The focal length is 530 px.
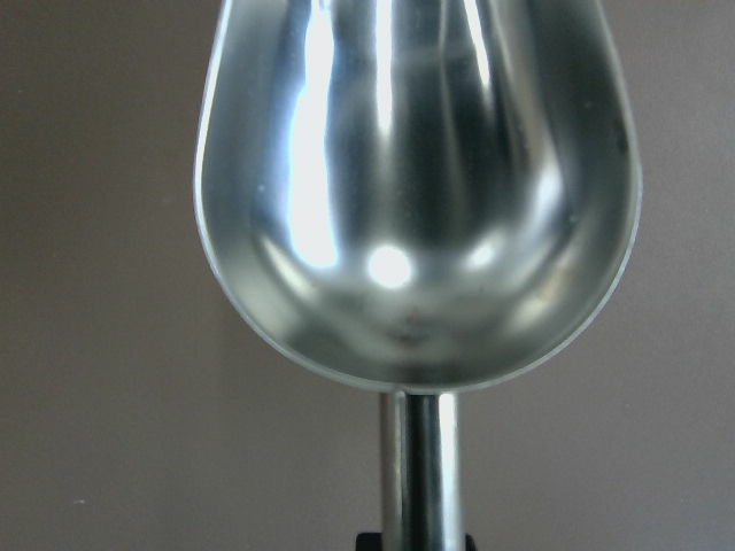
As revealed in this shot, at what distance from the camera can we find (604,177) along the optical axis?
0.581ft

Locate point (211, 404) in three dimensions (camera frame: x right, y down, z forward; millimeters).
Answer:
(-87, 72, 293)

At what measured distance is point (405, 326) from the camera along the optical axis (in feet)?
0.455

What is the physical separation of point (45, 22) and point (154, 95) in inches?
2.20

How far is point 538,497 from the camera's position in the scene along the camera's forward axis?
1.060ft

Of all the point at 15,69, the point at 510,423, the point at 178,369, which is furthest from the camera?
the point at 510,423

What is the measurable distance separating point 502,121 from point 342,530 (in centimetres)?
26.7

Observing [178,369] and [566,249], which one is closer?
[566,249]

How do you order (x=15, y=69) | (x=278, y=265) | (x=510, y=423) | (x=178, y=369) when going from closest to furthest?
1. (x=278, y=265)
2. (x=15, y=69)
3. (x=178, y=369)
4. (x=510, y=423)

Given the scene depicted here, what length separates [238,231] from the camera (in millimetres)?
135

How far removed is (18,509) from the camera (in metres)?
0.301

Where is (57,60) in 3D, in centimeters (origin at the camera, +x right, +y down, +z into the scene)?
(-14.4, -9.9, 24.4)

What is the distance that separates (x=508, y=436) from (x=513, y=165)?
0.211 metres

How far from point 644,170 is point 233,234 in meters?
0.231

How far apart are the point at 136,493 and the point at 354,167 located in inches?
10.14

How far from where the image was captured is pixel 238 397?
293 mm

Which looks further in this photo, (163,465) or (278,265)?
(163,465)

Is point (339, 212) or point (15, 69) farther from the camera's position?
point (15, 69)

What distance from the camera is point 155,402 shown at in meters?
0.291

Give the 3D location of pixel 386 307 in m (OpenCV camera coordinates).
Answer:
(0.005, 0.009, 0.140)

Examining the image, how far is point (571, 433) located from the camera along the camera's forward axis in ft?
1.027

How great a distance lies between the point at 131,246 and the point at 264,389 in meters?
0.103

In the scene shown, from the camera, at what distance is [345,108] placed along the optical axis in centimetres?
14.6
